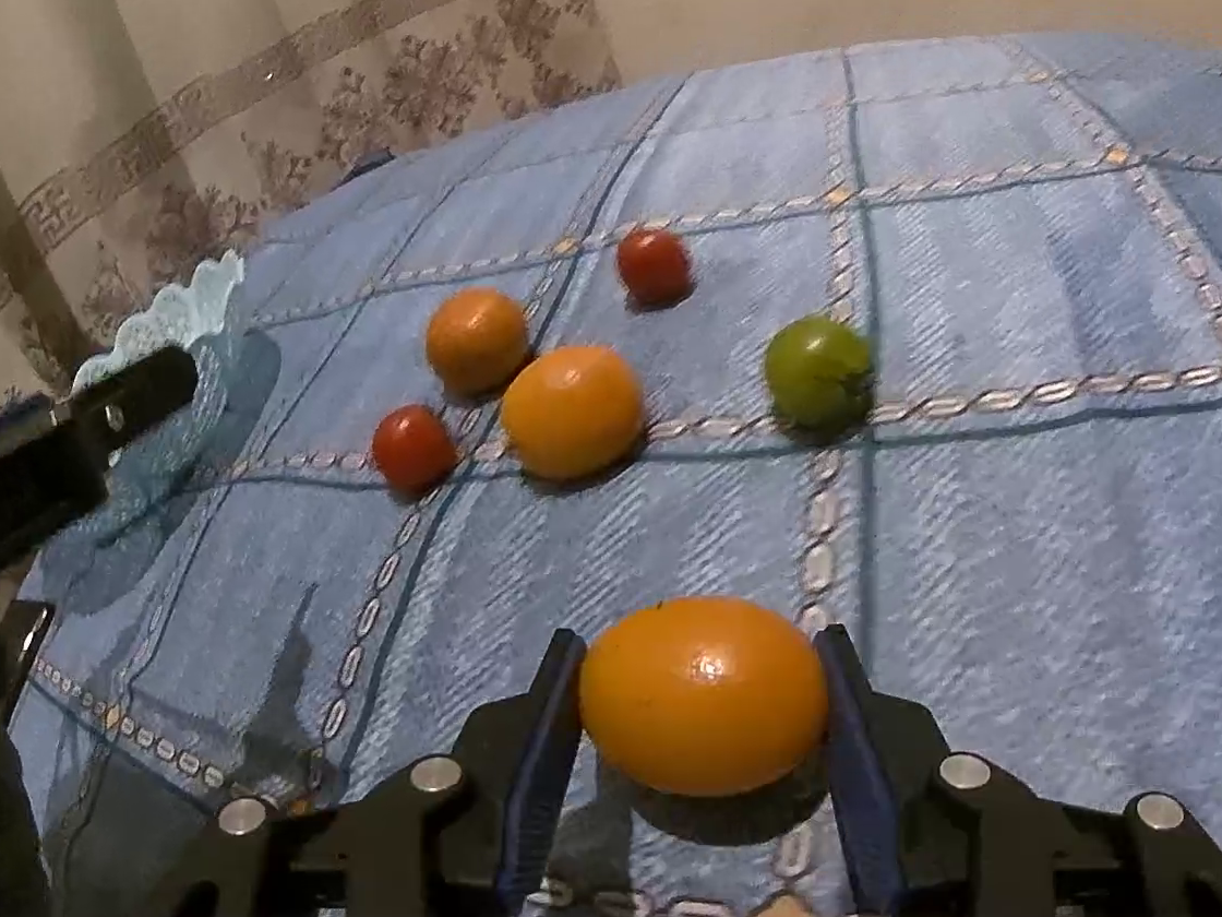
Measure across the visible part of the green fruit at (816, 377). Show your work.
Actual size ≈ 2.8 cm
Edges: (764, 377), (871, 377)
Apparent size = 871 - 764 = 107 px
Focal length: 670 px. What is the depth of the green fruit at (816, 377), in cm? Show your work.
Distance from the camera = focal length · actual size / apparent size = 670 · 2.8 / 107 = 17.5 cm
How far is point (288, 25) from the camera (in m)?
0.493
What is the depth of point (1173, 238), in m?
0.185
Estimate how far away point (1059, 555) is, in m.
0.135
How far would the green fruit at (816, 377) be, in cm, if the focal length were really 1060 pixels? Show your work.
Distance from the camera = focal length · actual size / apparent size = 1060 · 2.8 / 107 = 27.7 cm
